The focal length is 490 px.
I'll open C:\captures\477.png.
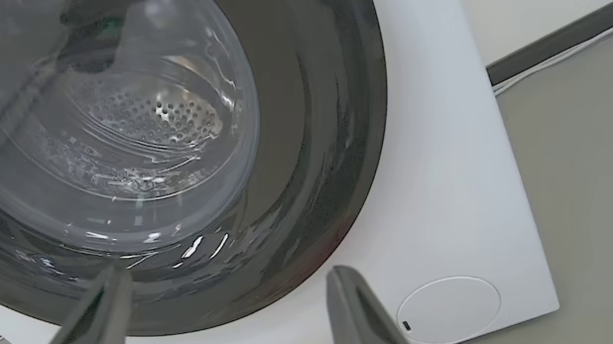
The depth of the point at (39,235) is 508 mm.
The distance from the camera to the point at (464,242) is 571 mm.
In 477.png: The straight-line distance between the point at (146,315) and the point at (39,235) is 153 mm.
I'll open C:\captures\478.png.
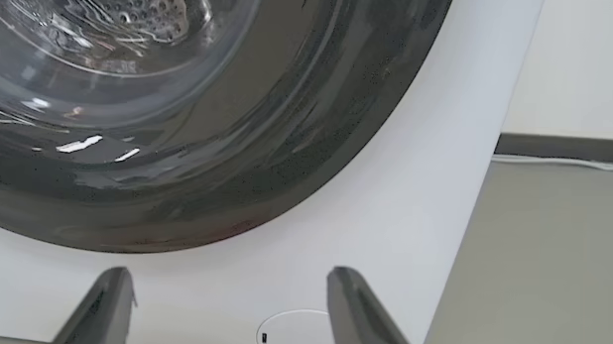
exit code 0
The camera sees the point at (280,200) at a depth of 388 mm.
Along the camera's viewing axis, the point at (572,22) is 978 mm out.
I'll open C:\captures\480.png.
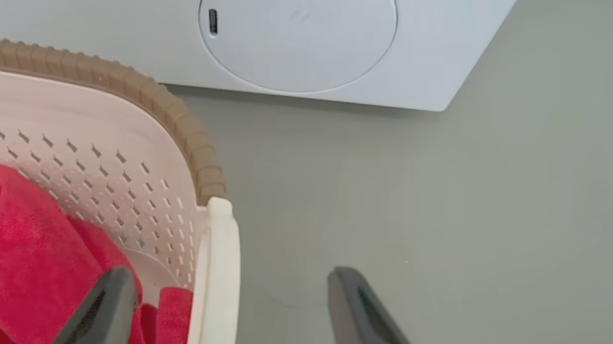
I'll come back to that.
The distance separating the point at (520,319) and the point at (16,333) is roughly 310 mm.
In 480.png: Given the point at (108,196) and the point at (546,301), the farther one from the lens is the point at (546,301).
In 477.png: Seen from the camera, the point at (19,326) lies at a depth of 585 mm.
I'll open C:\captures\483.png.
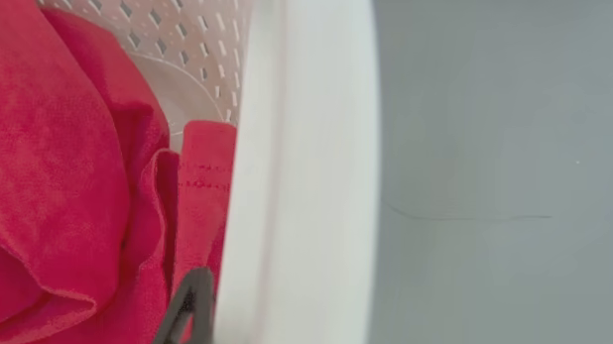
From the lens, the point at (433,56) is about 242 mm away.
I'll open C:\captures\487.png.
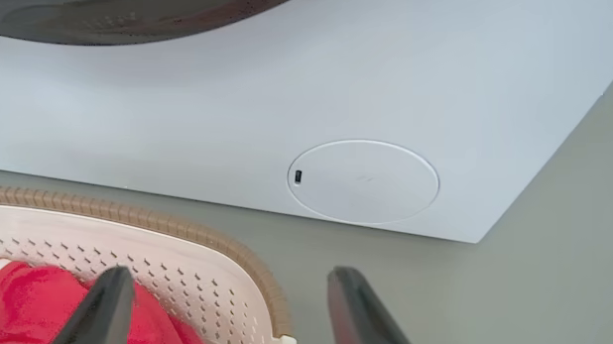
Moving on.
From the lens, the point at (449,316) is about 433 mm away.
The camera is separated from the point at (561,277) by 468 mm.
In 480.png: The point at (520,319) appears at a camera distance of 343 mm.
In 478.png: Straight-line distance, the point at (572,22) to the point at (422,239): 707 mm.
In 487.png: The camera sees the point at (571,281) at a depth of 468 mm.
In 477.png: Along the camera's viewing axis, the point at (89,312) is 86 mm out.
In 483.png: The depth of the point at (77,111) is 136 mm.
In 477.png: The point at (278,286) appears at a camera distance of 521 mm.
